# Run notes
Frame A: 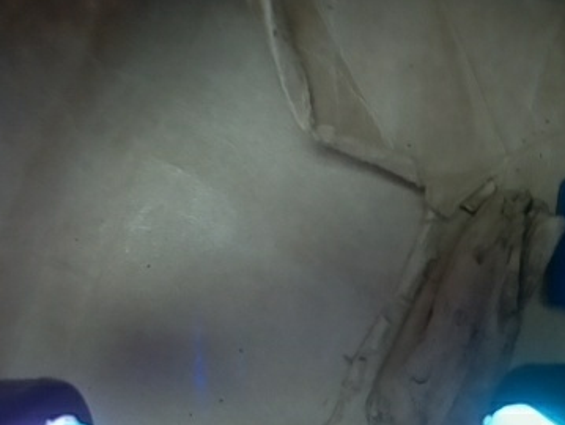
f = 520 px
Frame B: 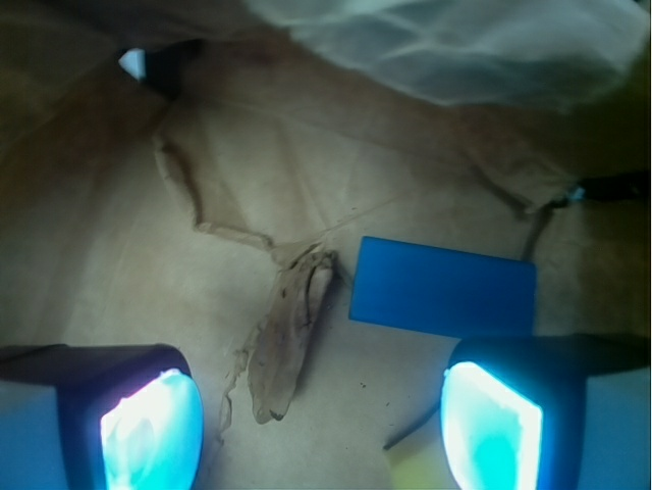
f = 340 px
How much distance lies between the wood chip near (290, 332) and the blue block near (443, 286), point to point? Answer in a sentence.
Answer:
The distance separating the wood chip near (290, 332) and the blue block near (443, 286) is roughly 2.1 inches.
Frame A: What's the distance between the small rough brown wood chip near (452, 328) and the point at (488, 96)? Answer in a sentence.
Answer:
Measured point to point, the small rough brown wood chip near (452, 328) and the point at (488, 96) are 2.1 inches apart.
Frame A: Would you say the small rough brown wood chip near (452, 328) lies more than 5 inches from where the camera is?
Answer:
no
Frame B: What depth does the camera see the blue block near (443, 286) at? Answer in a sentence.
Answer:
The estimated depth of the blue block near (443, 286) from the camera is 4.4 inches.
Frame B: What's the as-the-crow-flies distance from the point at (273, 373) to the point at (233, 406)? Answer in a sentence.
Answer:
The estimated distance from the point at (233, 406) to the point at (273, 373) is 1.2 inches.
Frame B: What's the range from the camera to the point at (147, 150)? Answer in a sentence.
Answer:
The distance from the camera to the point at (147, 150) is 5.3 inches.
